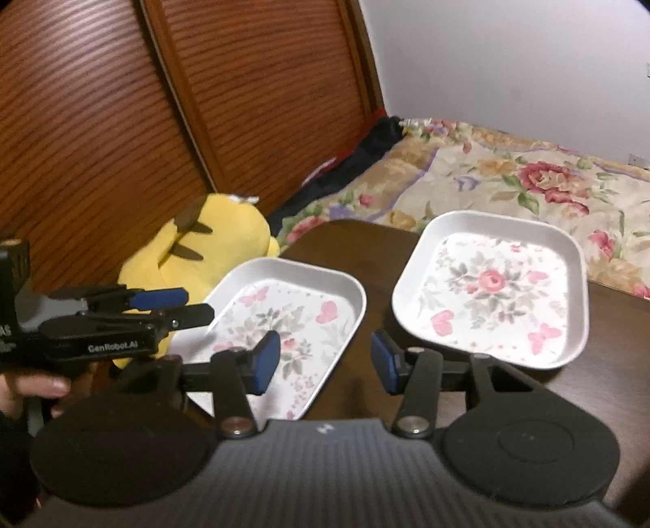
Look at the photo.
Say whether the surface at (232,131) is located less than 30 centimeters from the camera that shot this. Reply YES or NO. NO.
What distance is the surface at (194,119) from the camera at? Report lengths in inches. 22.4 inches.
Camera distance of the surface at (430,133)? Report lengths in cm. 99.8 centimeters.
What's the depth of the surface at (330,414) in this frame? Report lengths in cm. 17.6 centimeters.
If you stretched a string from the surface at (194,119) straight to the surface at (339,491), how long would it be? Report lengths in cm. 71.1 centimeters.
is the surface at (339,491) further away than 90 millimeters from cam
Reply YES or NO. NO.
